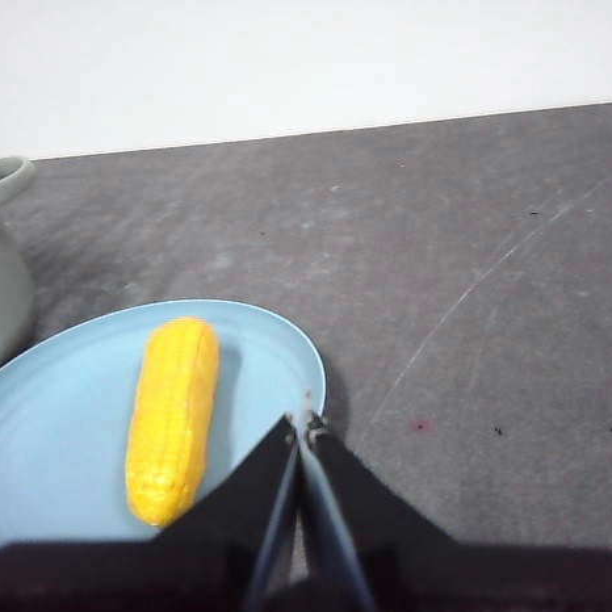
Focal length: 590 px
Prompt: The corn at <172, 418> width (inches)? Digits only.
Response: 1.4

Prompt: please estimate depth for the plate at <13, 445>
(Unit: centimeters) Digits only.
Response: 31.8

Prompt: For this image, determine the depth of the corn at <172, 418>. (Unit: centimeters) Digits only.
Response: 27.5

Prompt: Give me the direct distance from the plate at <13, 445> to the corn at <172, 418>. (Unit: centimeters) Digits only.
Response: 10.5

